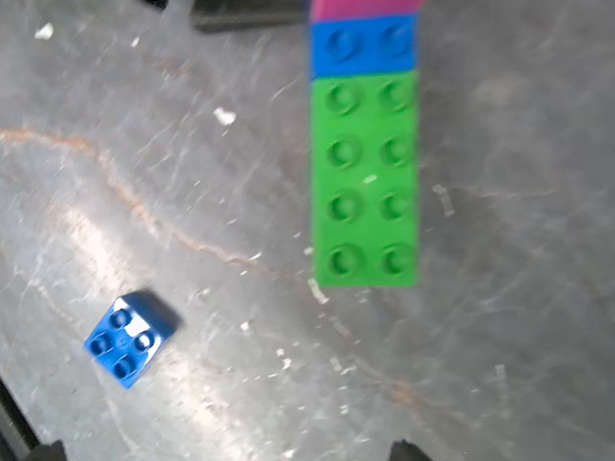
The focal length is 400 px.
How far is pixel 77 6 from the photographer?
0.21 m

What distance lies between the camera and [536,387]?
0.21 m

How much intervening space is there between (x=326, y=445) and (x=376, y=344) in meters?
0.05

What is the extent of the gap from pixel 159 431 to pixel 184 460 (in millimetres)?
19

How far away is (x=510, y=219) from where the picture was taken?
21.3 cm

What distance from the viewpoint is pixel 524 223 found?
213 millimetres

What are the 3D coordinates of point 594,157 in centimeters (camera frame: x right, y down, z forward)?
(12.8, -3.1, 21.5)

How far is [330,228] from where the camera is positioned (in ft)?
0.43

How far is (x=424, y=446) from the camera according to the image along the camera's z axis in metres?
0.21

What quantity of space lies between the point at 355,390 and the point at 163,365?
0.10 meters

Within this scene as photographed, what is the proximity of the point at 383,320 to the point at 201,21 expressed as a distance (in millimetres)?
156

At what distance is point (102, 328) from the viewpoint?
186mm

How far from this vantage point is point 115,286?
205 mm

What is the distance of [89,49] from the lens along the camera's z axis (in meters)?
0.21

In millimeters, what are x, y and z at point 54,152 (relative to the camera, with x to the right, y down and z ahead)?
(-144, -42, 206)

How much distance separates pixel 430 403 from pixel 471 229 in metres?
0.08

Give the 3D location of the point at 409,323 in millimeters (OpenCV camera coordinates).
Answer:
(47, 43, 210)

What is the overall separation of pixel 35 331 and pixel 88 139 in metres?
0.11
